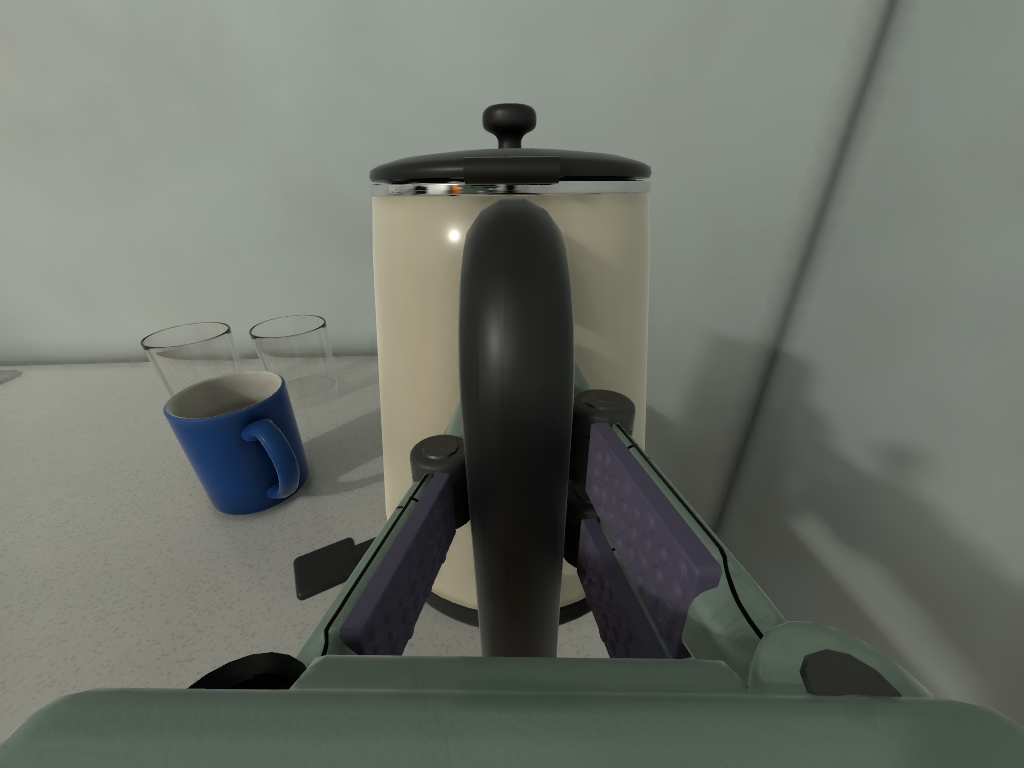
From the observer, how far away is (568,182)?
122mm

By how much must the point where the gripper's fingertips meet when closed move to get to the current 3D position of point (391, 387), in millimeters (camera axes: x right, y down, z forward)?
(-54, -9, 39)

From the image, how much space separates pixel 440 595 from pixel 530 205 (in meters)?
0.182

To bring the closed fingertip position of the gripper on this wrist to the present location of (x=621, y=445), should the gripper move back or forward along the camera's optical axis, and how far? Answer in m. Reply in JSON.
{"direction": "back", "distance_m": 0.056}

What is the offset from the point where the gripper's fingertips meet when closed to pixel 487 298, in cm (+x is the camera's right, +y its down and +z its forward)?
(-0.6, -2.6, -5.9)

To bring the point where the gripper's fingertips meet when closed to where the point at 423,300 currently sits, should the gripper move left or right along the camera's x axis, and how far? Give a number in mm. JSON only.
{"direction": "left", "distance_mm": 34}

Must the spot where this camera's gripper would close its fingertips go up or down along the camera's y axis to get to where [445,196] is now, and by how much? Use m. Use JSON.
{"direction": "up", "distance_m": 0.071}

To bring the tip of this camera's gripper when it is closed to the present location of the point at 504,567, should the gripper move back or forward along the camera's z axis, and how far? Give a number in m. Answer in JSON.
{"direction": "back", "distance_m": 0.044}

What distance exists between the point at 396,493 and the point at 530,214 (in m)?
0.153

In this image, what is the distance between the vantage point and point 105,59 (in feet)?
1.399

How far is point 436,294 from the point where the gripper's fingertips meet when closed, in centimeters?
5.1

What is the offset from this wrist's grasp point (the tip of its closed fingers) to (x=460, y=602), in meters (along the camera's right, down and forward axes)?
(-0.027, 0.093, 0.056)

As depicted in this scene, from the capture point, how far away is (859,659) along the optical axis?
0.038 meters

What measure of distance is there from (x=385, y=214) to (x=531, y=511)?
0.392 ft

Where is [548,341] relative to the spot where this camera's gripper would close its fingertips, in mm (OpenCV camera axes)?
(5, -18, -60)

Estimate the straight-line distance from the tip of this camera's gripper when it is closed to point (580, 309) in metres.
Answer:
0.044

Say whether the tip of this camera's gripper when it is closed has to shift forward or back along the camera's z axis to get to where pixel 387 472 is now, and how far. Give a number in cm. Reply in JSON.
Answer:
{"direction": "forward", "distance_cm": 6.7}

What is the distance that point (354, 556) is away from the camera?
0.202 metres

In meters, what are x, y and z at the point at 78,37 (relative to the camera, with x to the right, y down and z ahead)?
(-0.463, -0.370, 0.417)

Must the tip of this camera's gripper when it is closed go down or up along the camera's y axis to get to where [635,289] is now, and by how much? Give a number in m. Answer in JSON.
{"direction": "up", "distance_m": 0.048}
